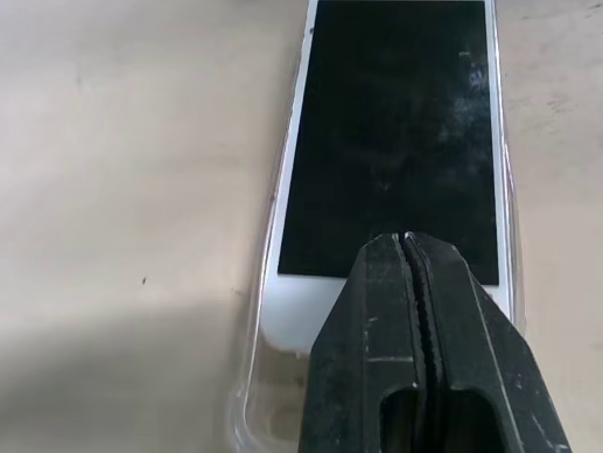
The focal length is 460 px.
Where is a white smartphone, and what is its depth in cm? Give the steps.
Pixel: (394, 150)
Edges: (282, 159), (505, 155)
Size in the image = √((505 − 282)² + (159 − 155)²) = 223 px
Actual size ≈ 5.9 cm
Depth = focal length × actual size ÷ size in the image = 460 × 5.9 ÷ 223 = 12.2 cm
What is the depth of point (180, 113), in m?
0.142
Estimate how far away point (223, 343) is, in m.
0.107
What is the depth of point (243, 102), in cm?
14.2
